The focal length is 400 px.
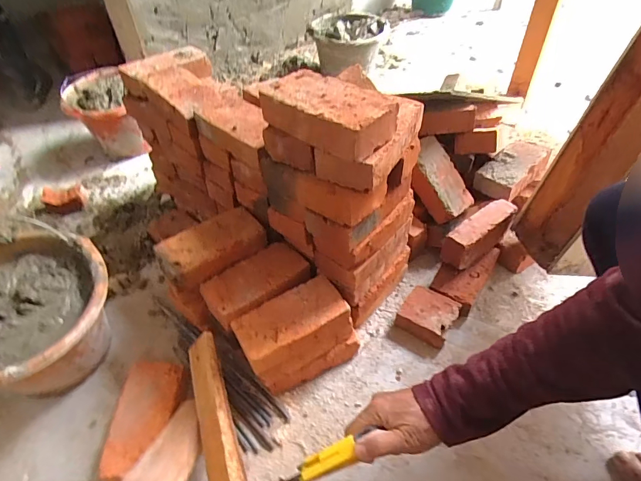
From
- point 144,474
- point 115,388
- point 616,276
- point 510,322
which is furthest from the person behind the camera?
point 510,322

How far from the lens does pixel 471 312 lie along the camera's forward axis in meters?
0.70

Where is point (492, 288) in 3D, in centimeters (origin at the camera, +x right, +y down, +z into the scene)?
(32.6, 9.0, 75.0)

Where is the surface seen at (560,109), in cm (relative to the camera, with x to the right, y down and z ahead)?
(79.9, -43.5, 132.2)

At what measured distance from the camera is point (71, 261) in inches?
24.24

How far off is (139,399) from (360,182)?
0.43m

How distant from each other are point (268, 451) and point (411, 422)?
9.79 inches

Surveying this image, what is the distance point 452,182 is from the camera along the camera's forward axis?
2.451 ft

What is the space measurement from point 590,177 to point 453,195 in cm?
21.2

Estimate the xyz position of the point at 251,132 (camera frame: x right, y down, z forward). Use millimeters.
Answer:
(-99, -156, 572)

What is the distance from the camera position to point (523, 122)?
124.0 centimetres

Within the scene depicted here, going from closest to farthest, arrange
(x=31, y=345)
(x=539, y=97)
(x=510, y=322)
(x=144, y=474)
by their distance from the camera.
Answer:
(x=144, y=474) < (x=31, y=345) < (x=510, y=322) < (x=539, y=97)

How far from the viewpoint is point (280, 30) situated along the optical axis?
4.252 feet

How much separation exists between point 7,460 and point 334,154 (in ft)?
2.05

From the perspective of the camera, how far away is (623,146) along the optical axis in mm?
561

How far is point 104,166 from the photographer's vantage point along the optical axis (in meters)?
0.99

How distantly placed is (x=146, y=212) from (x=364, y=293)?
52.5 centimetres

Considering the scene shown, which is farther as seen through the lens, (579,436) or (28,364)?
(579,436)

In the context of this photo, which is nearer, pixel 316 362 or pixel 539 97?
pixel 316 362

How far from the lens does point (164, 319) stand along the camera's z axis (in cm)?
70.2

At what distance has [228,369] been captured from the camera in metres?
0.65

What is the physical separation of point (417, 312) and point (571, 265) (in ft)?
0.88

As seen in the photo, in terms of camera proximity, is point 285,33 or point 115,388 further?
point 285,33
